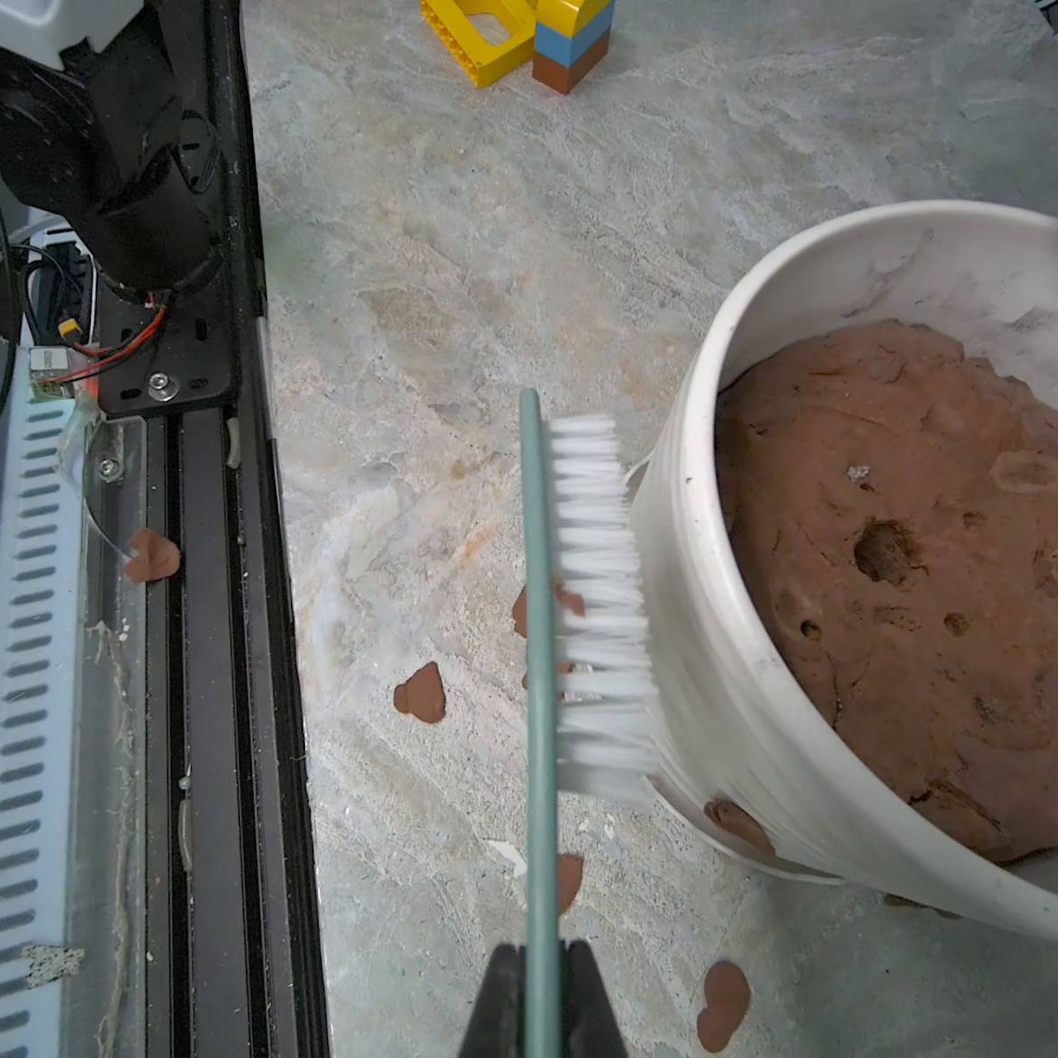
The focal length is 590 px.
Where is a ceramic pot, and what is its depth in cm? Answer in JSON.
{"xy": [697, 642], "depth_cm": 13.7}
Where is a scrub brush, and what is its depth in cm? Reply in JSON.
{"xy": [596, 605], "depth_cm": 10.1}
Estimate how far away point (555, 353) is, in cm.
33.4
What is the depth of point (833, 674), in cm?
16.5
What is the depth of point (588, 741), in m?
0.09
